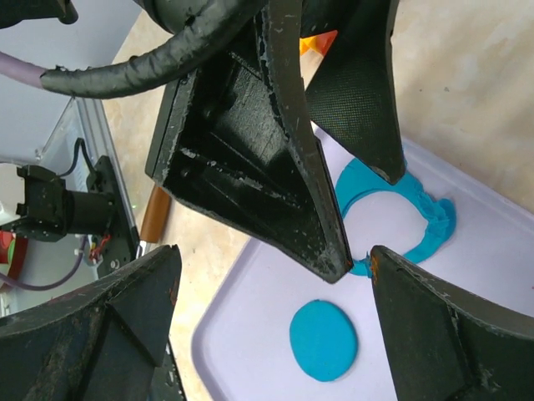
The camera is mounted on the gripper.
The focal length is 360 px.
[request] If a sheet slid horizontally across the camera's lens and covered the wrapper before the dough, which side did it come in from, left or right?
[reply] left
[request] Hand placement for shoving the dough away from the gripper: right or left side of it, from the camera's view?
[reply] left
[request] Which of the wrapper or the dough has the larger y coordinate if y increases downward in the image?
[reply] the wrapper
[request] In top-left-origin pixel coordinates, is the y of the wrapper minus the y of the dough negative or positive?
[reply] positive
